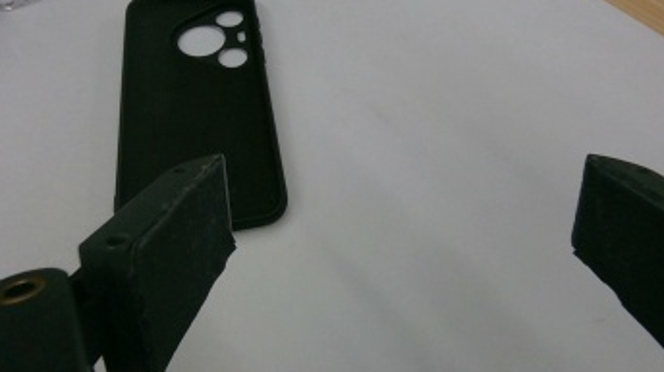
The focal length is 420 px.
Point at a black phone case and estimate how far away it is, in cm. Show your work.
Pixel: (195, 105)
Opposite edges: (122, 108), (271, 108)
Size in pixels = 271 − 122 = 149 px
Real size ≈ 8.1 cm
Distance = focal length × real size / size in pixels = 420 × 8.1 / 149 = 22.8 cm
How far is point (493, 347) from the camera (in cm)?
18.2
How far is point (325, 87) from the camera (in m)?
0.25
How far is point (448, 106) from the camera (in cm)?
25.5
